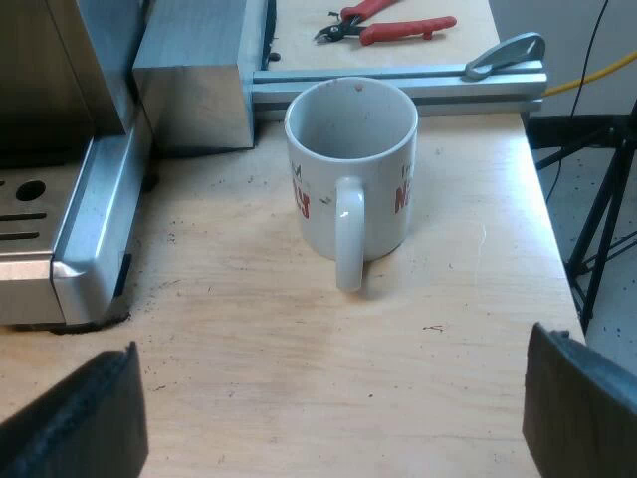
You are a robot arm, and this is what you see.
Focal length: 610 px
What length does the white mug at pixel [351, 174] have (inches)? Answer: 6 in
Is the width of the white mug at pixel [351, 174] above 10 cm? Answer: no
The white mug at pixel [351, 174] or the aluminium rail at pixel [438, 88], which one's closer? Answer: the white mug
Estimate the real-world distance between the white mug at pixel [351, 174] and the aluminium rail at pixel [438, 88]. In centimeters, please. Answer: 18 cm
